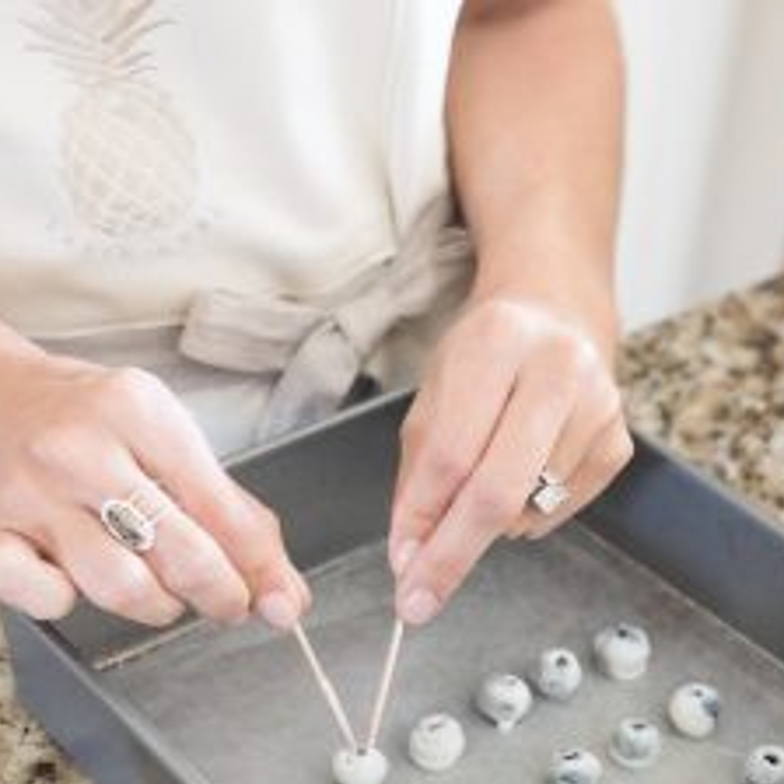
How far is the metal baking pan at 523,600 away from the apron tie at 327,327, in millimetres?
124 millimeters
